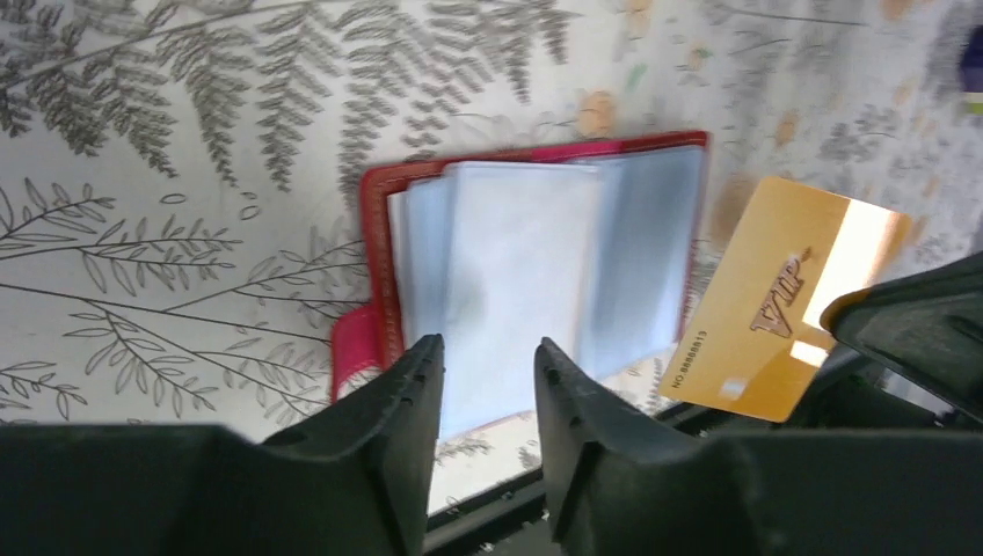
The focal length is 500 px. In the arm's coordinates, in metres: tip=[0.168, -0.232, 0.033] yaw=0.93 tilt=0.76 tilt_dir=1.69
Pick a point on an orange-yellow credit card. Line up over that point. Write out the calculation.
Orange-yellow credit card: at (817, 240)
Spot straight below the gripper: (455, 323)
Gap right in the image ≈ 0.104 m
Gap up in the image ≈ 0.026 m
Image right, in the arm's axes = (cos(yaw), sin(yaw)) = (cos(0.93), sin(0.93)) = (0.598, 0.802)
Image up, in the arm's axes = (-sin(yaw), cos(yaw)) = (-0.802, 0.598)
Move = gap right × image right + gap up × image up = 0.104 × (0.598, 0.802) + 0.026 × (-0.802, 0.598) = (0.041, 0.099) m
Goal = tip + move = (0.168, -0.232) + (0.041, 0.099) = (0.209, -0.133) m
Length of the move = √(0.041² + 0.099²) = 0.107 m
Lined up before the move (within 0.02 m)? 0.107 ≥ 0.02, so no
